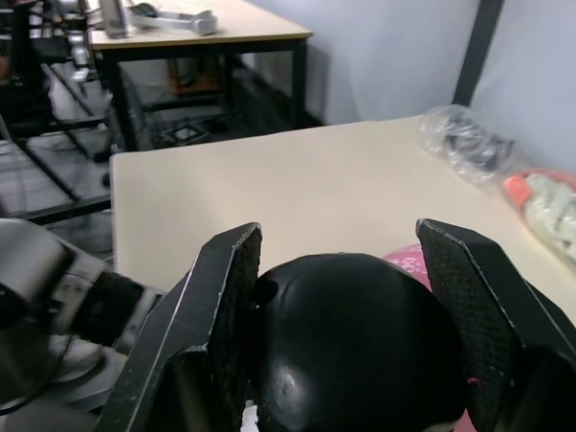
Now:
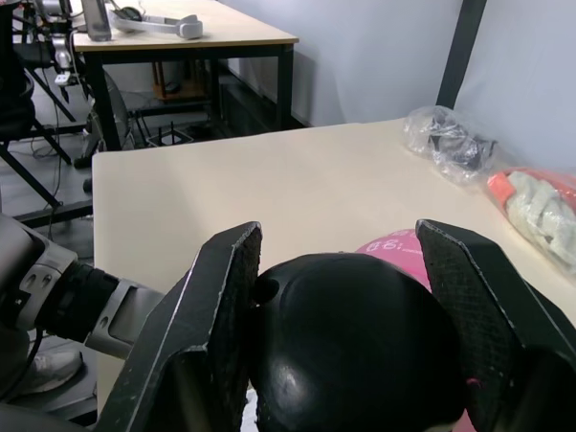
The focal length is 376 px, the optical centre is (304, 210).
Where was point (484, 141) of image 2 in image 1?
[502, 141]
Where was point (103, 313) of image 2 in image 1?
[131, 321]
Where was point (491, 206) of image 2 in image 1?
[508, 209]
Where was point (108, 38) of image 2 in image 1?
[124, 35]
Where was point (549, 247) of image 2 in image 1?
[567, 253]
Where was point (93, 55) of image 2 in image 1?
[109, 52]
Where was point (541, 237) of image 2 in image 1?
[558, 241]
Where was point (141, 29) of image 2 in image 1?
[156, 25]
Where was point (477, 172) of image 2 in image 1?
[494, 174]
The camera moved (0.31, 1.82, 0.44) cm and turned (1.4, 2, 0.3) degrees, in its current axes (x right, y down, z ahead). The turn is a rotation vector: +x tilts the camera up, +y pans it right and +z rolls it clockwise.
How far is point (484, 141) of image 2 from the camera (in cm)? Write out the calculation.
Match in image 1: (502, 141)
Lens distortion: small
Corrected for the turn = (502, 141) rotated by (-1.4, -2, -0.3) degrees = (484, 151)
Disparity in y = 151 - 141 = 10 px
Pixels from centre = 151 - 210 = -59 px
Depth = (focal length * move down - pixels from centre * move ahead) / disparity = (376 * 1.82 - (-59) * 0.44) / 10 = (684.32 - (-25.96)) / 10 = 710.28 / 10 = 71.0 cm
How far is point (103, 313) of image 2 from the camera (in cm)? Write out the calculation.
Match in image 1: (131, 321)
Lens distortion: small
Corrected for the turn = (131, 321) rotated by (-1.4, -2, -0.3) degrees = (114, 334)
Disparity in y = 334 - 313 = 21 px
Pixels from centre = 334 - 210 = 124 px
Depth = (focal length * move down - pixels from centre * move ahead) / disparity = (376 * 1.82 - 124 * 0.44) / 21 = (684.32 - 54.56) / 21 = 629.76 / 21 = 30.0 cm
